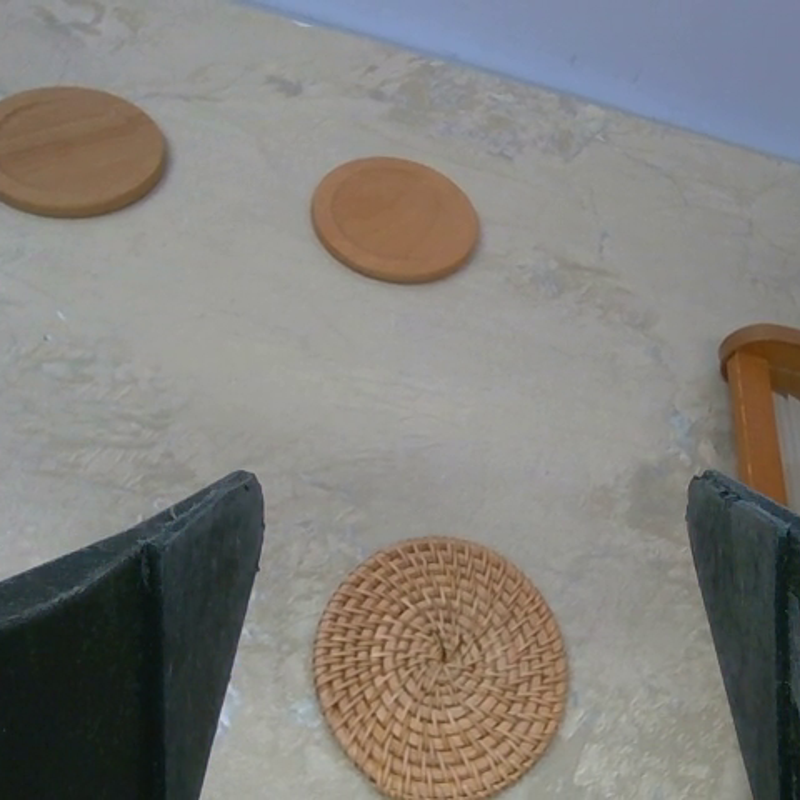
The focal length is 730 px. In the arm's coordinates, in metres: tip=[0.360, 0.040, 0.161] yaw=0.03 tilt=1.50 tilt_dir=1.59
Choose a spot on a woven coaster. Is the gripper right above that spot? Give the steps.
Woven coaster: pixel (440, 649)
Going straight down, the gripper lands at: (392, 673)
Offset right in the image ≈ 0.018 m
Offset up in the image ≈ 0.010 m
Image right, in the arm's axes = (cos(yaw), sin(yaw)) = (cos(0.03), sin(0.03)) = (1.000, 0.030)
Image up, in the arm's axes = (-sin(yaw), cos(yaw)) = (-0.030, 1.000)
Move = offset right * image right + offset up * image up = 0.018 * (1.000, 0.030) + 0.010 * (-0.030, 1.000) = (0.018, 0.011) m
Goal = tip + move = (0.360, 0.040) + (0.018, 0.011) = (0.378, 0.051) m
Distance to move = sqrt(0.018^2 + 0.011^2) = 0.021 m
Lined up (within 0.02 m)? 0.021 >= 0.02, so no
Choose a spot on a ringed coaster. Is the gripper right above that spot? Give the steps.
Ringed coaster: pixel (69, 150)
Going straight down, the gripper lands at: (392, 673)
Offset right in the image ≈ -0.183 m
Offset up in the image ≈ 0.242 m
Image right, in the arm's axes = (cos(yaw), sin(yaw)) = (cos(0.03), sin(0.03)) = (1.000, 0.030)
Image up, in the arm's axes = (-sin(yaw), cos(yaw)) = (-0.030, 1.000)
Move = offset right * image right + offset up * image up = -0.183 * (1.000, 0.030) + 0.242 * (-0.030, 1.000) = (-0.190, 0.237) m
Goal = tip + move = (0.360, 0.040) + (-0.190, 0.237) = (0.170, 0.277) m
Distance to move = sqrt((-0.190)^2 + 0.237^2) = 0.304 m
Lined up (within 0.02 m)? 0.304 >= 0.02, so no
